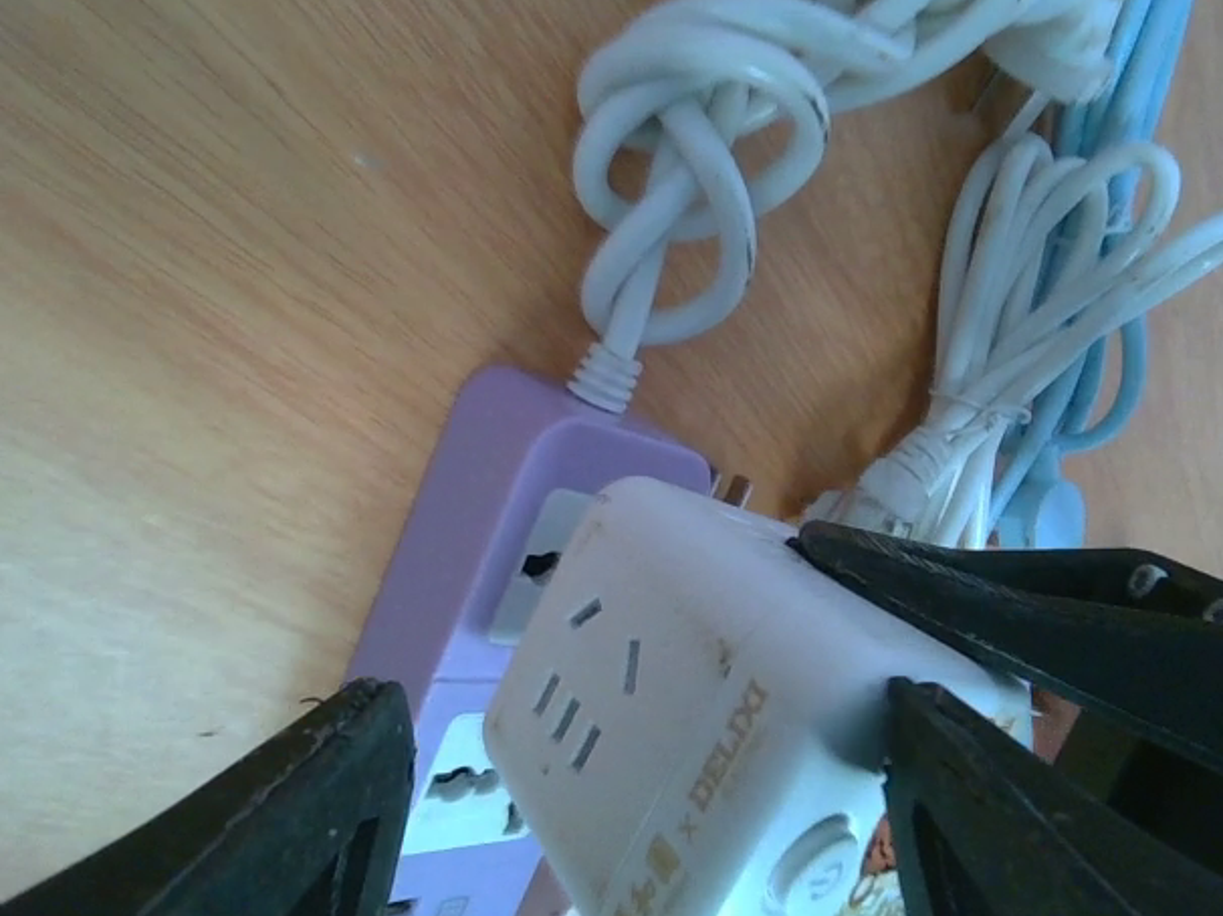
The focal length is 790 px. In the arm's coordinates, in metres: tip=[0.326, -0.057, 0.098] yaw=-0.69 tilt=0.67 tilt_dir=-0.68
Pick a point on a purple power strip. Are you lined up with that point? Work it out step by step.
Purple power strip: at (521, 440)
Where the gripper would land, going straight down: (379, 462)
Gap right in the picture ≈ 0.017 m
Gap up in the picture ≈ 0.011 m
Picture right, in the arm's axes = (cos(yaw), sin(yaw)) = (cos(-0.69), sin(-0.69)) = (0.771, -0.637)
Picture up, in the arm's axes = (-sin(yaw), cos(yaw)) = (0.637, 0.771)
Move = gap right * picture right + gap up * picture up = 0.017 * (0.771, -0.637) + 0.011 * (0.637, 0.771) = (0.020, -0.002) m
Target = tip + move = (0.326, -0.057) + (0.020, -0.002) = (0.346, -0.059) m
Length of the move = sqrt(0.020^2 + (-0.002)^2) = 0.02010 m
Lined up (within 0.02 m)? 0.02010 >= 0.02, so no
